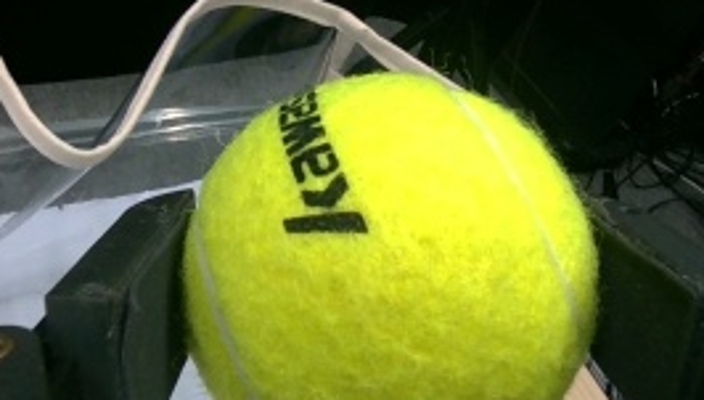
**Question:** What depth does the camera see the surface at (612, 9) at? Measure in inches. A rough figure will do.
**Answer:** Roughly 51 in

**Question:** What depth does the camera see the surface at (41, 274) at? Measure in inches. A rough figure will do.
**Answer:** Roughly 14 in

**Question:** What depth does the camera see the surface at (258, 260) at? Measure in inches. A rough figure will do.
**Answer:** Roughly 3 in

